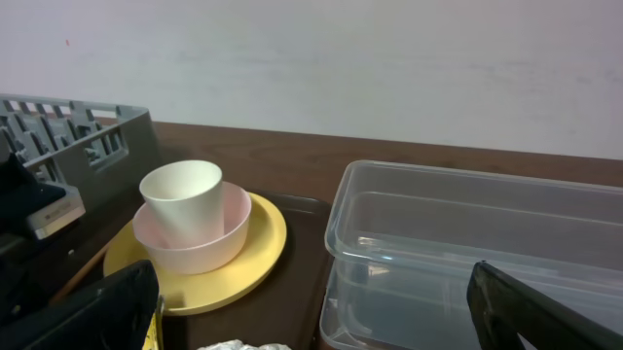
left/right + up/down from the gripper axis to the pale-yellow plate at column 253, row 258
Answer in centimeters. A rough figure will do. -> 6 centimetres left and 15 centimetres down
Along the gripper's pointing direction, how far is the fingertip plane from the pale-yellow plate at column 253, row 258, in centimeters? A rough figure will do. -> About 19 centimetres
